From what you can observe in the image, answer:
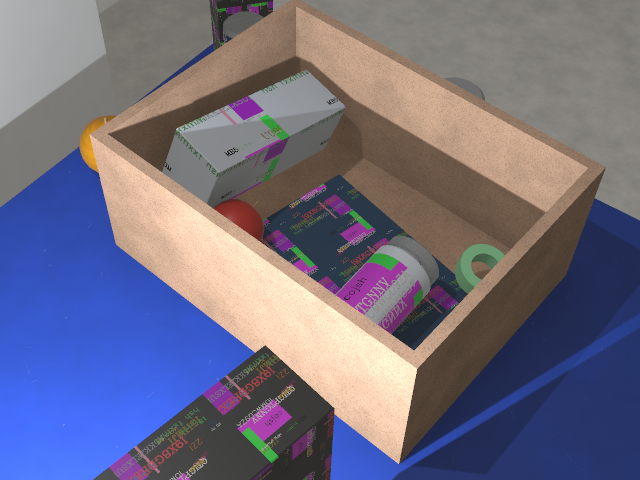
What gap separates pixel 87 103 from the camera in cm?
159.4

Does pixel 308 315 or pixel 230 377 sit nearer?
pixel 230 377

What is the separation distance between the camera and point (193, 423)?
1.720ft

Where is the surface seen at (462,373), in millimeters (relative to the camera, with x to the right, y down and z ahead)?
(135, 126, 870)

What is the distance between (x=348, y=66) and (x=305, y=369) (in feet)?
1.168

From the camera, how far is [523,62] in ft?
7.279

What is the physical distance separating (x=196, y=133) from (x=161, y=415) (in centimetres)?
28.3

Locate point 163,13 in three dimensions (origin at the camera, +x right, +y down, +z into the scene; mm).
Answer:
(-394, -570, 2314)

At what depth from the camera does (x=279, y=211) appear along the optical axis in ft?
3.365

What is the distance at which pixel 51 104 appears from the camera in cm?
152.0

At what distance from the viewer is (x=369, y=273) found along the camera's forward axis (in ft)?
2.907

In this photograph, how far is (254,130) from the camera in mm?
966

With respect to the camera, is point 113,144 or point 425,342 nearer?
point 425,342

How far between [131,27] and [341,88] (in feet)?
4.442

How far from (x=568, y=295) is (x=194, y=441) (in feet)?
1.927

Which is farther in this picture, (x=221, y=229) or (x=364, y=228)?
(x=364, y=228)

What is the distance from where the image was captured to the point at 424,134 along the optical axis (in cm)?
101.3
